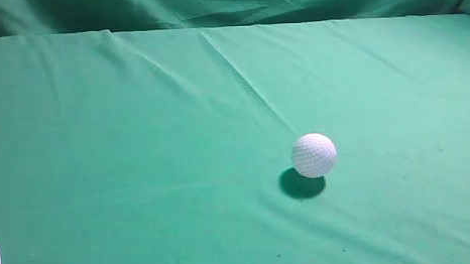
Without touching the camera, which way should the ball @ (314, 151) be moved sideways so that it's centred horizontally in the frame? left
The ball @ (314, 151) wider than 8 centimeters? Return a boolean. false
